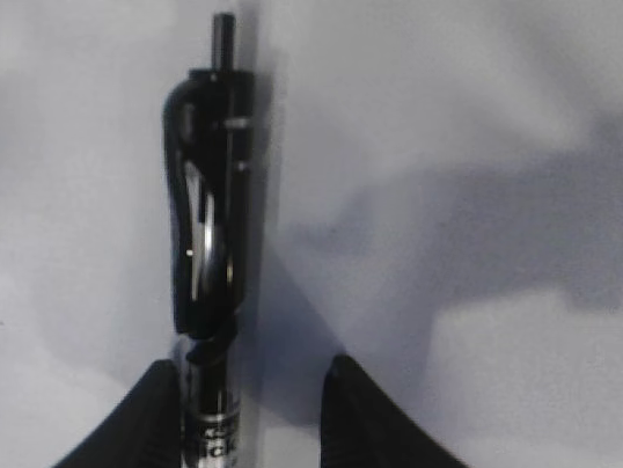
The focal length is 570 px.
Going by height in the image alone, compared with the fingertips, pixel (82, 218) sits higher.
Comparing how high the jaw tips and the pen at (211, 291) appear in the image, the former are lower.
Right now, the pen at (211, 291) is 27mm from the gripper tips.
